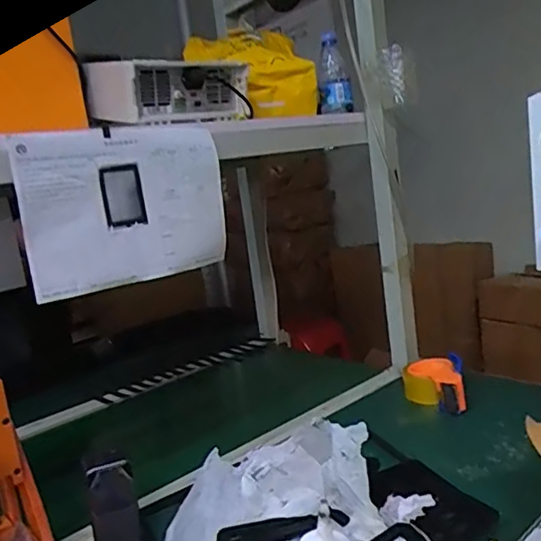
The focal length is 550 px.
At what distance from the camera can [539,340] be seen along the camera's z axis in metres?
1.935

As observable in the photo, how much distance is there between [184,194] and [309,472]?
1.379ft

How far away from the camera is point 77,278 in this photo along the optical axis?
2.307ft

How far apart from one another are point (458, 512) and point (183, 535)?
12.63 inches

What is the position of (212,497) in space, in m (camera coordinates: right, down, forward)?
(-0.073, 0.290, 0.700)

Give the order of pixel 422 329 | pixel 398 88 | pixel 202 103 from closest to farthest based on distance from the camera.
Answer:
pixel 202 103, pixel 398 88, pixel 422 329

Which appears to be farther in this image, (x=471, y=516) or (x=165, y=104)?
(x=165, y=104)

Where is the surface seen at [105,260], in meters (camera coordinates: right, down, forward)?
(-0.218, -0.013, 0.728)

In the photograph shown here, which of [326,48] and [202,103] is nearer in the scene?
[202,103]

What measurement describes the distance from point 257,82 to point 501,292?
1473mm

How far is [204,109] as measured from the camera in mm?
873

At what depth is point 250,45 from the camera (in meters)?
1.006

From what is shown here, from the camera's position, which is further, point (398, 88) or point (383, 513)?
point (398, 88)

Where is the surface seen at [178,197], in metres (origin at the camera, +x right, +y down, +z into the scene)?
(-0.132, -0.105, 0.794)

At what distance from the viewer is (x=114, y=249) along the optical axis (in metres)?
0.736

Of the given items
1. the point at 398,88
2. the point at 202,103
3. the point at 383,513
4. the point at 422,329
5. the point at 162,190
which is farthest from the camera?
the point at 422,329

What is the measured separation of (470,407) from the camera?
916 mm

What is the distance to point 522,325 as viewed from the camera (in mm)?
2005

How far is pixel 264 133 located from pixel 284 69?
122 millimetres

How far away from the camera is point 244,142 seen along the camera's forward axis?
3.024 feet

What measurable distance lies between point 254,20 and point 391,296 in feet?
6.079

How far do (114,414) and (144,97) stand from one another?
2.439ft

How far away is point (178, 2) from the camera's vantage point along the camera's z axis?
2374mm
